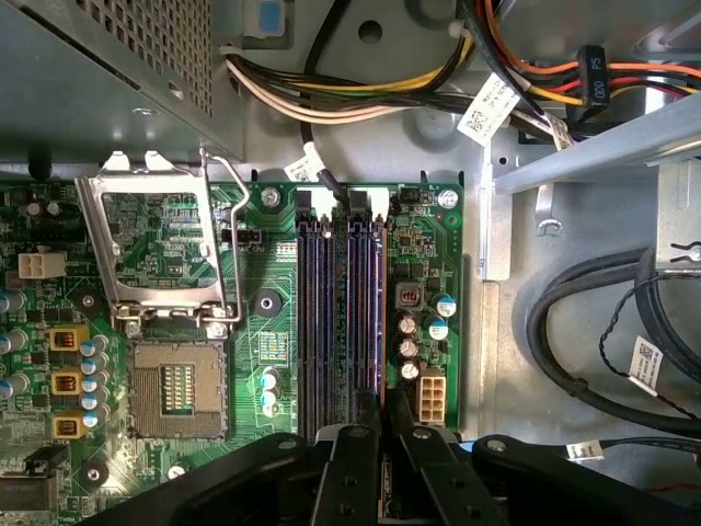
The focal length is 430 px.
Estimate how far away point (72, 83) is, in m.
0.09
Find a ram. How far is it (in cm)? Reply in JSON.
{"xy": [380, 317], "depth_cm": 16.5}
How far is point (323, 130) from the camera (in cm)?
18.3
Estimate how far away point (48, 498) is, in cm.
18.2
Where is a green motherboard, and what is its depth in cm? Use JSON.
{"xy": [426, 264], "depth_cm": 17.7}
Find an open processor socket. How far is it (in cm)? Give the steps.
Pixel: (176, 389)
Edge pixels: (130, 390), (226, 390)
Span in the image = 226 − 130 = 96 px
Real span ≈ 4.0 cm
Distance from the camera = focal length × real span ÷ span in the image = 430 × 4.0 ÷ 96 = 17.9 cm
